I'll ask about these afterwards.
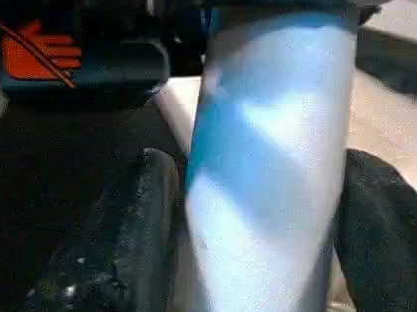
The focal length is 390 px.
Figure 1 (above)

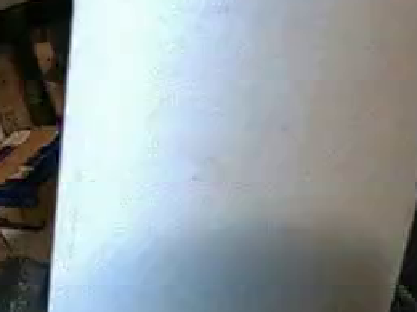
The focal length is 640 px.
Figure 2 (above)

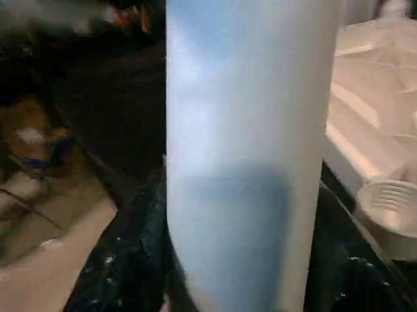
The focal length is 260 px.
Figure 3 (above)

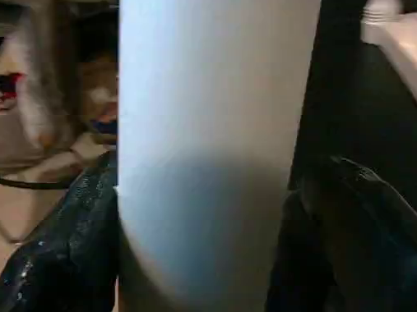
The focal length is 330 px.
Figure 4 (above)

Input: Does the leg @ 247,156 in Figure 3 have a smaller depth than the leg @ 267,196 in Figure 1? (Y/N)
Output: Y.
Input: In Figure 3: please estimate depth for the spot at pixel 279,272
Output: 6.9 centimetres.
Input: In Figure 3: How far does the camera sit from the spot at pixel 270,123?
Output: 5.8 centimetres.
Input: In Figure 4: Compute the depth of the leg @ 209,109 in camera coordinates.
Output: 6.2 centimetres.
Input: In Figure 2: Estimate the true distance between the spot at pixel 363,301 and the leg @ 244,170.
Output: 2.1 centimetres.
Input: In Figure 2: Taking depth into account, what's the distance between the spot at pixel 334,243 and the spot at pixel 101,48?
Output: 3.1 centimetres.
